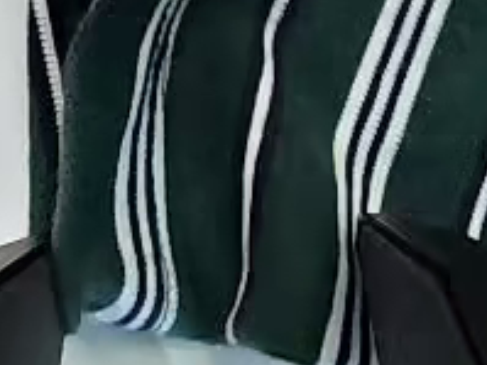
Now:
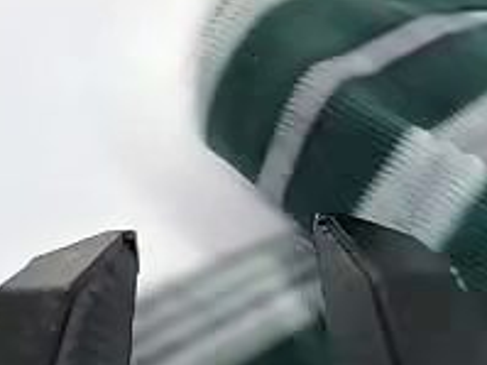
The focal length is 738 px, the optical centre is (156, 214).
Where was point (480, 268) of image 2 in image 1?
moved
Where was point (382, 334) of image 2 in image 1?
on the gripper
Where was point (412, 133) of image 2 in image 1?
moved
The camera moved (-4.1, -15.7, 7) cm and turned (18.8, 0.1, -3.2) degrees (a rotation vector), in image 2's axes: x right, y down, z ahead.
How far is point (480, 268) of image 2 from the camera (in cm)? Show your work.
Same point in image 1: it moved, so can't triangulate
Depth by eye ≈ 11.2 cm
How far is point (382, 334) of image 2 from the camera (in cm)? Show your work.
Same point in image 1: it moves with the camera, so can't triangulate
Depth by eye ≈ 6.6 cm
